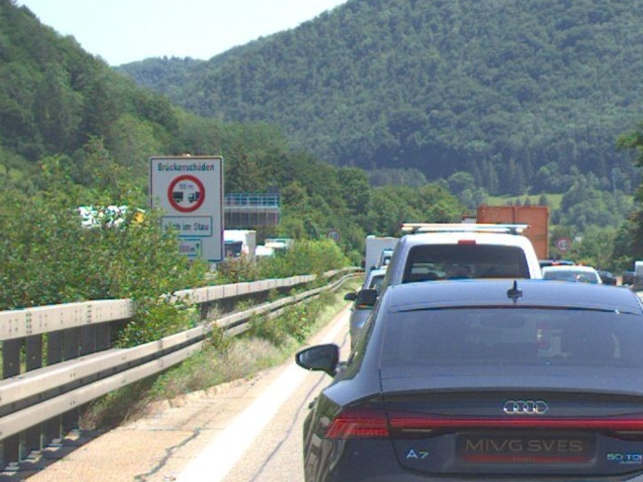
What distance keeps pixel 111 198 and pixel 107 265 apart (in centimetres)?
134

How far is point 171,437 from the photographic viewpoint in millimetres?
25014

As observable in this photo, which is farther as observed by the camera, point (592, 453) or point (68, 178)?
point (68, 178)

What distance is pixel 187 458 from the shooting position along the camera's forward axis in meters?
22.8

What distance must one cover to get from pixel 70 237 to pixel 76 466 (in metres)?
7.63

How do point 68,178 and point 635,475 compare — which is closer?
point 635,475

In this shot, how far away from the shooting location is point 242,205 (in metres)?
57.3

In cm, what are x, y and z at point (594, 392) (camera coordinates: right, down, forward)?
(110, 61, 1213)

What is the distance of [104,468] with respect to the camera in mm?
21479

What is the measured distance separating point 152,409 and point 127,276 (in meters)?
1.39

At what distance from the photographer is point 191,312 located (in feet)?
96.8

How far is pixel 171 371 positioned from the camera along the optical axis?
2734cm

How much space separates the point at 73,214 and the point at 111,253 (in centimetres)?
101

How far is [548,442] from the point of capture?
39.7ft

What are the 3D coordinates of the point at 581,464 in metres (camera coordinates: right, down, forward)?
(1.04, 0.89, 12.03)

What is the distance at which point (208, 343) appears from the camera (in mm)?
33278

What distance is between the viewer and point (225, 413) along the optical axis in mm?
29451

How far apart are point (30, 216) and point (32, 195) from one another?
1.16 ft

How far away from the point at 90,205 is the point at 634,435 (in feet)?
57.6

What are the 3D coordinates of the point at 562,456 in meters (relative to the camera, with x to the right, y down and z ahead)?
(0.97, 0.86, 12.02)
